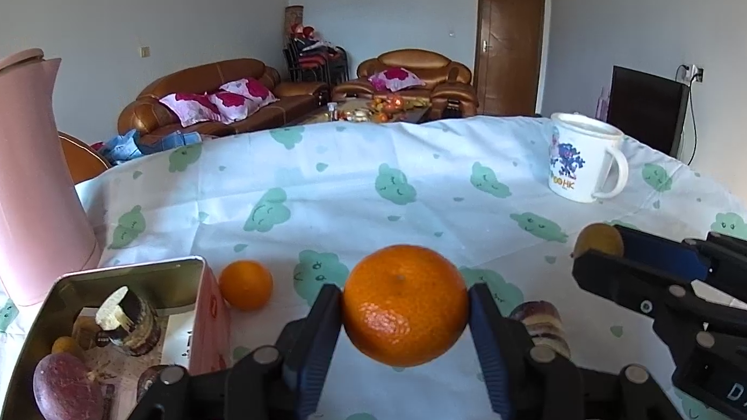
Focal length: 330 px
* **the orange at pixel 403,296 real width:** 43 mm
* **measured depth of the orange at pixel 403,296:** 104 mm
